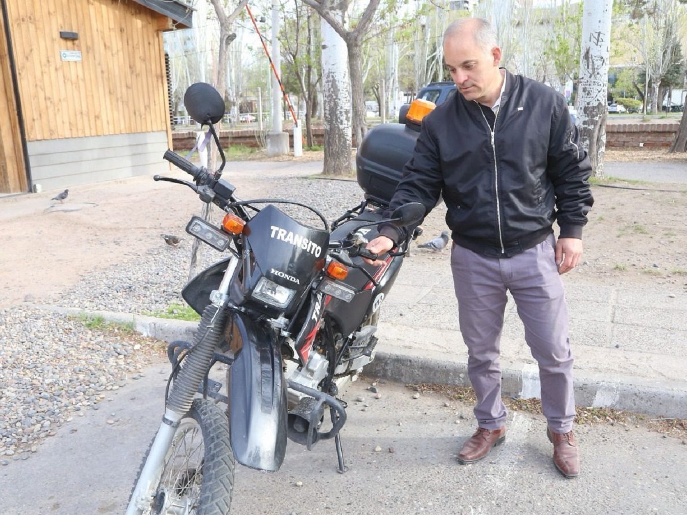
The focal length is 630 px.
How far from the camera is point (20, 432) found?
324 centimetres

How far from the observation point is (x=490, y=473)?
9.60ft

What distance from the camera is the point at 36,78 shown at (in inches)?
394

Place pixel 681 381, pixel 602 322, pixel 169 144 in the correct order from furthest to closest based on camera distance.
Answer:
pixel 169 144 > pixel 602 322 > pixel 681 381

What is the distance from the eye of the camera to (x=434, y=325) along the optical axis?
4440 millimetres

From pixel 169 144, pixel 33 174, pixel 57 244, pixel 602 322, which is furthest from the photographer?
pixel 169 144

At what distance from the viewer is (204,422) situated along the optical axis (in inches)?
84.7

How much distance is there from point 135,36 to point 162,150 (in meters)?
2.23

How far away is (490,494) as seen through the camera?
2.77 m

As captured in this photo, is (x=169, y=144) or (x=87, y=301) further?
(x=169, y=144)

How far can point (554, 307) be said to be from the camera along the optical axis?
2771 mm

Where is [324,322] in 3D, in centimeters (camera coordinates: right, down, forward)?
(-9, 29, 277)

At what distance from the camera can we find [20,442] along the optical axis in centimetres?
317

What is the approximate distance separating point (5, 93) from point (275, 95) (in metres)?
11.8

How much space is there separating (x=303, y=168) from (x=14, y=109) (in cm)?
657

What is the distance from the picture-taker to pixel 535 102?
264cm

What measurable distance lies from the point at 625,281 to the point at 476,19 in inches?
139

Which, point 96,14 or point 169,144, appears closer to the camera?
point 96,14

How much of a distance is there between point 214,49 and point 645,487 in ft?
137

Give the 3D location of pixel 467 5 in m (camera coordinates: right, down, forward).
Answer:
(3.38, -6.89, 17.32)

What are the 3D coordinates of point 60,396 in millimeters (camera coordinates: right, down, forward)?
(-1651, 810, 3617)

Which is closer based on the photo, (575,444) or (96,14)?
(575,444)

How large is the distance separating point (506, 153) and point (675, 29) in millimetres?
40913
